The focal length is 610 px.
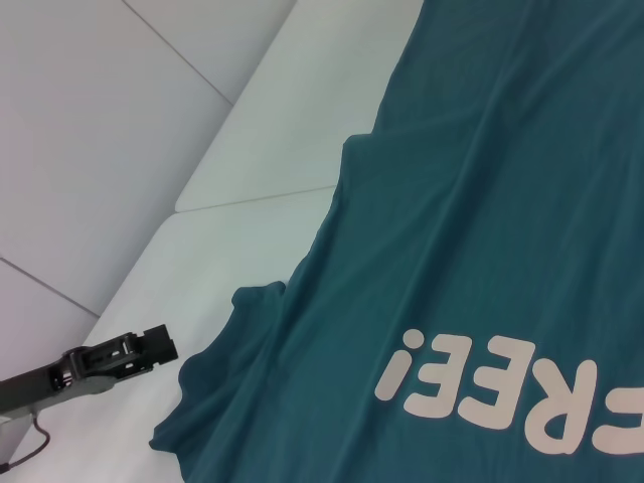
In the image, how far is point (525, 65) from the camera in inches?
19.24

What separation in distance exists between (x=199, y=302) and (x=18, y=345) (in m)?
0.304

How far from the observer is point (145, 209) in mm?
885

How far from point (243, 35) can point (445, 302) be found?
71.8 centimetres

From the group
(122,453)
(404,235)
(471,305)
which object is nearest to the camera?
(471,305)

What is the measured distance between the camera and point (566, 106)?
43.4cm

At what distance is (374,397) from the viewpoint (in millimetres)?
390

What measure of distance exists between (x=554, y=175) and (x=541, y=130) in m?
0.050

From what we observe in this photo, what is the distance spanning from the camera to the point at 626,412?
28.5 centimetres

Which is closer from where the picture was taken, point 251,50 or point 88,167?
point 88,167

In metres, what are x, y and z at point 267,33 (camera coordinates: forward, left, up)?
(1.008, 0.100, 0.345)

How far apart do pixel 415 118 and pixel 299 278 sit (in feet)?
0.600

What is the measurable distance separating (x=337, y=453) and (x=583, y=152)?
0.817 feet

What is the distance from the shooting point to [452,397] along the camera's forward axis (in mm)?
354

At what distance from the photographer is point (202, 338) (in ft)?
1.957

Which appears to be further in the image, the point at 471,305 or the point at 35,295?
the point at 35,295

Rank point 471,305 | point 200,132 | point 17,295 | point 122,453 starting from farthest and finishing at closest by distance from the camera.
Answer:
point 200,132
point 17,295
point 122,453
point 471,305

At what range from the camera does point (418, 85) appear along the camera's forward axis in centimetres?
58.8

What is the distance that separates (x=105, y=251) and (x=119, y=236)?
0.028 metres

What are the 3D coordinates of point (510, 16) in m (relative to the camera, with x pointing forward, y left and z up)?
(0.555, -0.165, 0.205)

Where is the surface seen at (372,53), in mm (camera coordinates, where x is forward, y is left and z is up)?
(716, -53, 222)

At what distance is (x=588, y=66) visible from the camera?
1.453 ft
